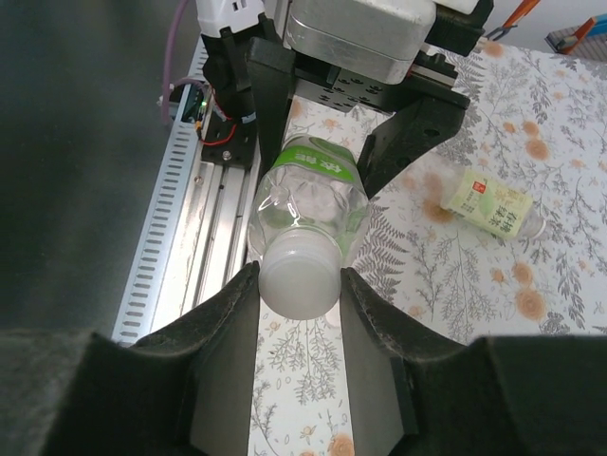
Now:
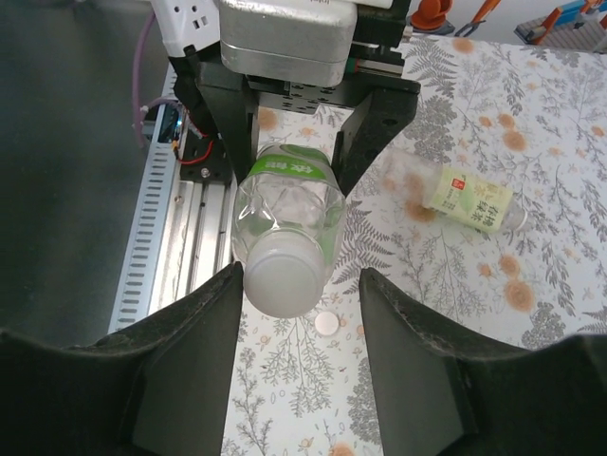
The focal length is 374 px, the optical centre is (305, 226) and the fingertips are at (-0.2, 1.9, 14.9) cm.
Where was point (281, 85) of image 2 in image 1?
[325, 77]
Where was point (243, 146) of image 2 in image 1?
[275, 133]
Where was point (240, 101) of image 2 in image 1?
[286, 84]
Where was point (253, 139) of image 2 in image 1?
[286, 126]
